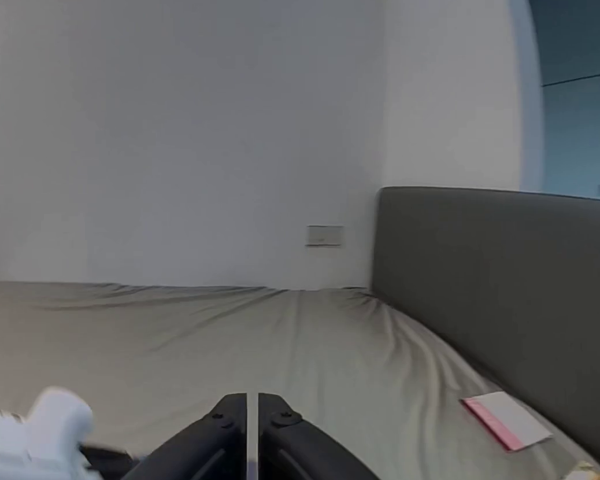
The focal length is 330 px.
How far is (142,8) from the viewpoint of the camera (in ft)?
3.934

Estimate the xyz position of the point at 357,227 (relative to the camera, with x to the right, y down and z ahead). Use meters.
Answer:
(0.280, -0.061, 1.585)

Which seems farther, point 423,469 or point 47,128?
point 47,128

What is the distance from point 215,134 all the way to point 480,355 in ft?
4.318

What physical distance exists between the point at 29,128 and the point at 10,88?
27.7cm

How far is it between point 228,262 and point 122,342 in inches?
26.98

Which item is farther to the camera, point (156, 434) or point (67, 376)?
point (67, 376)

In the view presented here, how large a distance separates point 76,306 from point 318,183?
1.179 m

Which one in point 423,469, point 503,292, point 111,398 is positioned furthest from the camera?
point 503,292

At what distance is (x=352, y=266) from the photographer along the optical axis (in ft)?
5.281

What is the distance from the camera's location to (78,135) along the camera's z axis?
1225 mm

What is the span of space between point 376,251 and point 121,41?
1572 mm

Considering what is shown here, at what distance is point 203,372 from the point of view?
75.9 cm

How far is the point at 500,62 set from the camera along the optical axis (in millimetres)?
807

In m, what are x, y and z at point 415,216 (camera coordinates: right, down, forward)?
(0.446, -0.094, 1.220)

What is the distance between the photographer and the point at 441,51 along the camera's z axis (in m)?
1.074

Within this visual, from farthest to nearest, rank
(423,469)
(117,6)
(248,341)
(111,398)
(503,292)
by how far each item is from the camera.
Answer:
(117,6), (248,341), (503,292), (111,398), (423,469)

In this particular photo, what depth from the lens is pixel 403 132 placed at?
140.1cm

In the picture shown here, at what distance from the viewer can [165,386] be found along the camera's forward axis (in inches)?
26.72

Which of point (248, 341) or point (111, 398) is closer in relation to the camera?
point (111, 398)

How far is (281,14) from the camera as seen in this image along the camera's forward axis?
4.448 ft

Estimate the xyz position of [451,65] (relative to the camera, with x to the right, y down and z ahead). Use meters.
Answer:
(0.572, -0.639, 1.037)

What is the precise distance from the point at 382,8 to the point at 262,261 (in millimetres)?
1471
